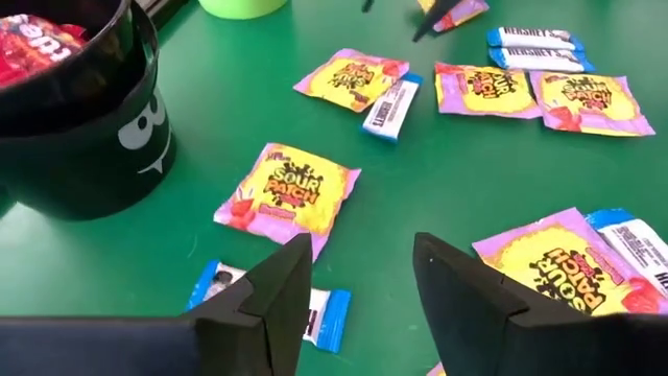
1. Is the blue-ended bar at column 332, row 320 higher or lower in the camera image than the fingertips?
Lower.
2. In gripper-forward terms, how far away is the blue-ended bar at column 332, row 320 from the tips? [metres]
Roughly 0.058 m.
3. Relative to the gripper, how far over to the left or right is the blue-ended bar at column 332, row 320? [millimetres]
Left 13 mm.
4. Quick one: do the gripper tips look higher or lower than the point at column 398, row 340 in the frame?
Higher.
